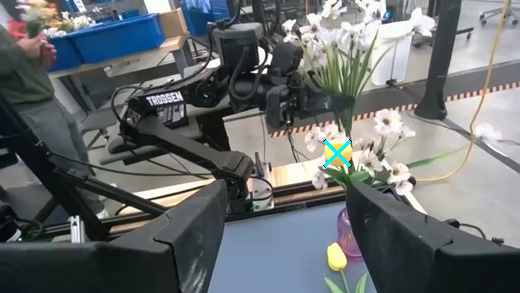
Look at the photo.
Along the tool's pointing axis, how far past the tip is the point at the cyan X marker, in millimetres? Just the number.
206
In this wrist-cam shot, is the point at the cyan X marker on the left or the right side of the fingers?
right
